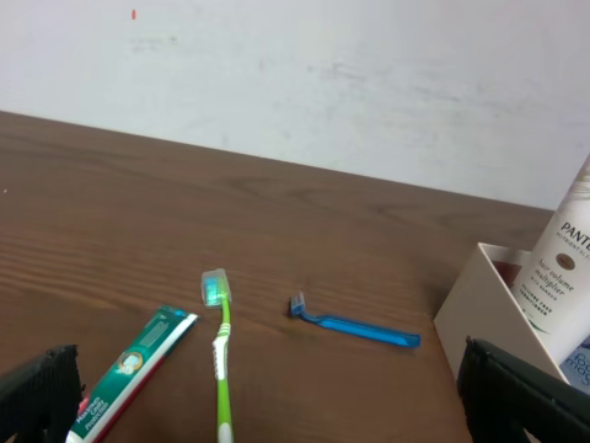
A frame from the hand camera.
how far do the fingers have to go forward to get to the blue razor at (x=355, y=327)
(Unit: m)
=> 0.190
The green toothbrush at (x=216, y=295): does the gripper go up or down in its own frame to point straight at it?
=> down
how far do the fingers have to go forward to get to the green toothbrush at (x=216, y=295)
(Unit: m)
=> 0.200
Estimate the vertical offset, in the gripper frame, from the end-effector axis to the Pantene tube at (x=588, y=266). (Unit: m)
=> down: 0.050
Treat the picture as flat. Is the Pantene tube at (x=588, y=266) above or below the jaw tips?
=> above
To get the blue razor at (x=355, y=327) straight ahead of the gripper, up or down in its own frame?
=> down
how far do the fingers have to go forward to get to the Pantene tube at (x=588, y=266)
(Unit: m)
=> 0.122
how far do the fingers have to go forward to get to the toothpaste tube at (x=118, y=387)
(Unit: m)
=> 0.101
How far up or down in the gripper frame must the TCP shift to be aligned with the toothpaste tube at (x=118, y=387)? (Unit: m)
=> down: 0.123
